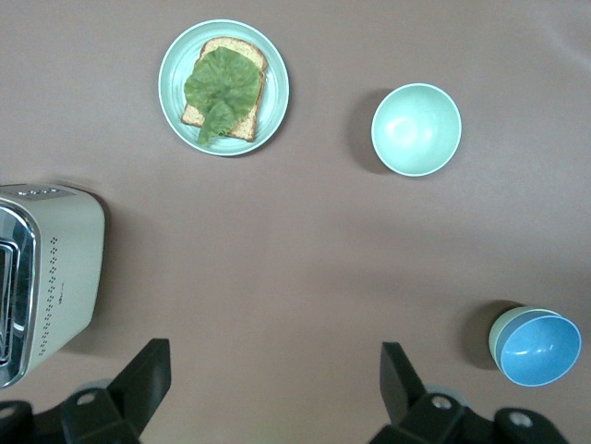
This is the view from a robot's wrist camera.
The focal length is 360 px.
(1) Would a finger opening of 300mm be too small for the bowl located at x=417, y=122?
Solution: No
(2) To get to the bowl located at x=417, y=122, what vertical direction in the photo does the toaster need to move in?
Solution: Up
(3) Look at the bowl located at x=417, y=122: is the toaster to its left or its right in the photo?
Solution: Left
